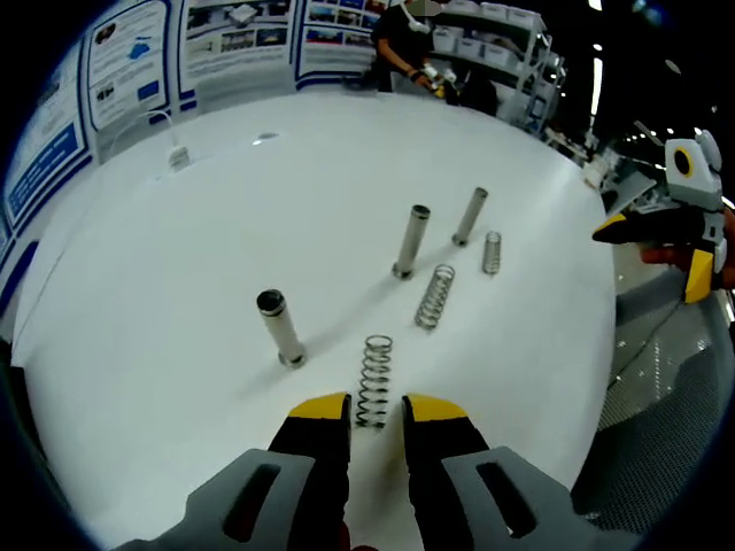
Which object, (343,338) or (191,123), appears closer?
(343,338)

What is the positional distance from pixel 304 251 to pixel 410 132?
1.396ft

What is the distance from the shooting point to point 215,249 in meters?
0.177

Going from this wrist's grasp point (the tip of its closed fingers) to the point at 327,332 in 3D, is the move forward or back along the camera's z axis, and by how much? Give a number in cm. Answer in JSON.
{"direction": "forward", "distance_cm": 3.1}

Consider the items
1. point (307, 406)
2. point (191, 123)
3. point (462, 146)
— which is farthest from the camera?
point (191, 123)

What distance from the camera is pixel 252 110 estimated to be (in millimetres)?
547

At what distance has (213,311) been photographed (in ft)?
0.466

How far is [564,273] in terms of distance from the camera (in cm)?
22.0

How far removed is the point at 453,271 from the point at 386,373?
92 millimetres

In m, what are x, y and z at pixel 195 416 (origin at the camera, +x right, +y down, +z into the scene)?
(-0.102, 0.078, 0.097)

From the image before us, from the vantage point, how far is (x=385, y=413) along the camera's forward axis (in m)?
0.119

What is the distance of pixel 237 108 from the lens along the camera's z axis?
60.5cm

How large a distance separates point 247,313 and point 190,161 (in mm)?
348

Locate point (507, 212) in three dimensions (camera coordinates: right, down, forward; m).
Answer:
(0.180, -0.091, 0.282)

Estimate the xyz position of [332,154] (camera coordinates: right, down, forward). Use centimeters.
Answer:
(-5.8, -18.6, 31.9)

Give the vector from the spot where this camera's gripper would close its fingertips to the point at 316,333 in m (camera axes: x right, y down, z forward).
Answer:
(-0.038, -0.026, 0.029)

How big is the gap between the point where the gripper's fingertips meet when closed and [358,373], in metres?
0.021

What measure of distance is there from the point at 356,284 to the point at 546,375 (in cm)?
16.2

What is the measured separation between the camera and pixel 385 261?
0.192 m

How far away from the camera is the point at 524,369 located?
0.467 feet

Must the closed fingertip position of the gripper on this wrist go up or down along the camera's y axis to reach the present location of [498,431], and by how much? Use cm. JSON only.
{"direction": "down", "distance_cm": 3.3}

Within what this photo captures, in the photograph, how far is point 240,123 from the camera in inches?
17.34

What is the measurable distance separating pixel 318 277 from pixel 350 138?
324mm

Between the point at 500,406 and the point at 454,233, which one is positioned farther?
the point at 454,233

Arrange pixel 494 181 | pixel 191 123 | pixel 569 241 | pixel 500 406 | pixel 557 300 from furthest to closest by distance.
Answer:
pixel 191 123, pixel 494 181, pixel 569 241, pixel 557 300, pixel 500 406

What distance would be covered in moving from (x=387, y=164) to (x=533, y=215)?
0.750 ft
